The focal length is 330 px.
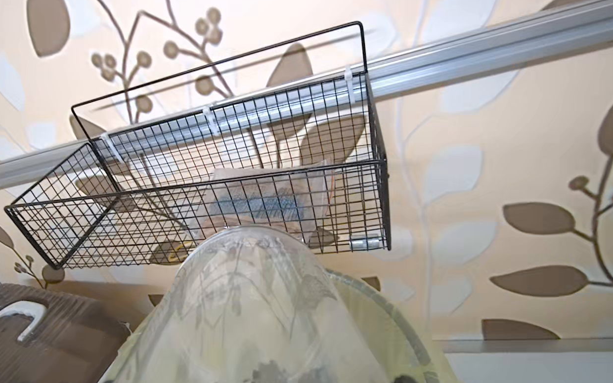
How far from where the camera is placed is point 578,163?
0.42 meters

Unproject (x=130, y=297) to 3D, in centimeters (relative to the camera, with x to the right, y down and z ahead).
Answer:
(-34.9, 19.7, 59.9)

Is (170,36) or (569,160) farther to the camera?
(569,160)

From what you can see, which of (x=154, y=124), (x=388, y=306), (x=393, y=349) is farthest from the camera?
(x=154, y=124)

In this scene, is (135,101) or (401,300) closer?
(135,101)

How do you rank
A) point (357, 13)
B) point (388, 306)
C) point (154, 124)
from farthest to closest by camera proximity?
point (154, 124) > point (357, 13) > point (388, 306)

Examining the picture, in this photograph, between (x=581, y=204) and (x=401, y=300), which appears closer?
(x=581, y=204)

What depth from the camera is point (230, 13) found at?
1.202 ft

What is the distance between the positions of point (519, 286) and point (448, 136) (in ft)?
0.78

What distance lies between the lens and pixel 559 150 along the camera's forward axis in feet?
1.37

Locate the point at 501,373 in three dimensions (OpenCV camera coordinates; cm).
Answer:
(26.6, 24.0, 50.6)

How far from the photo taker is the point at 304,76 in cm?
39.7

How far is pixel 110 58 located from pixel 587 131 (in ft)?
1.79

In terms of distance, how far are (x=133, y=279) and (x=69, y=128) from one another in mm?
276

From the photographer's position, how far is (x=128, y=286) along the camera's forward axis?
58.4 centimetres

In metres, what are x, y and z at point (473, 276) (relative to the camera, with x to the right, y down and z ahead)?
(0.226, 0.112, 0.504)

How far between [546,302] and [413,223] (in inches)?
8.37

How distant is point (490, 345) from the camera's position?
0.55m

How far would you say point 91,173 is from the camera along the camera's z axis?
0.46 meters

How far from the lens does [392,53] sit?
38.4 cm

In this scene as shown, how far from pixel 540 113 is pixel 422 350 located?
0.929ft

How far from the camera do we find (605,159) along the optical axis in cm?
41.8

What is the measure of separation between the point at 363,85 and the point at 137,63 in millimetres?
275
